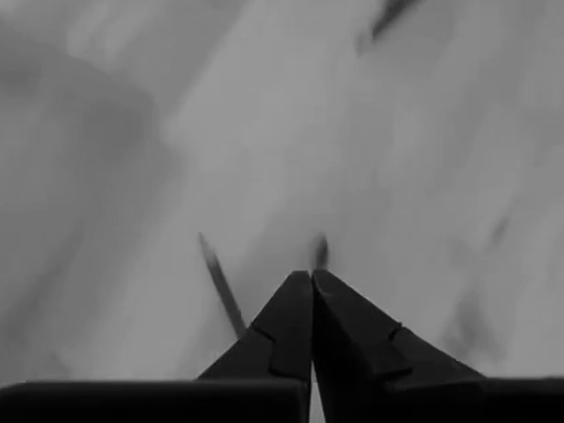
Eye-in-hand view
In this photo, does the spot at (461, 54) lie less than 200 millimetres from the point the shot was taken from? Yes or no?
no

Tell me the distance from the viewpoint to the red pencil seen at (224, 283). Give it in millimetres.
290 millimetres

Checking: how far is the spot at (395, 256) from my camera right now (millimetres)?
303 millimetres

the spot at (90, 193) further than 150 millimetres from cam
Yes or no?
yes

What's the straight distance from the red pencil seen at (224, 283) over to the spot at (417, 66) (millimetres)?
208 millimetres

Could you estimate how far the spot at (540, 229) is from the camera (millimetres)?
315 millimetres

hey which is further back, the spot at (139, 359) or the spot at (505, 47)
the spot at (505, 47)

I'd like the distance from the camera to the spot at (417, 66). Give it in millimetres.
321 millimetres

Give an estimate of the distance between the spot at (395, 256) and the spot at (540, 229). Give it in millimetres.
108 millimetres

